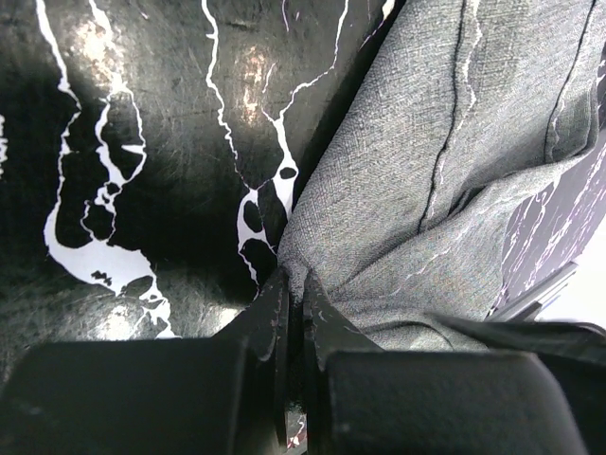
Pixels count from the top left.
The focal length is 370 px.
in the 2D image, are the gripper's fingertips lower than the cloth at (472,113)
yep

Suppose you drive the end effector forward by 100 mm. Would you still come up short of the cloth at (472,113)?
nope

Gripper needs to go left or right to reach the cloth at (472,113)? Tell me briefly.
right

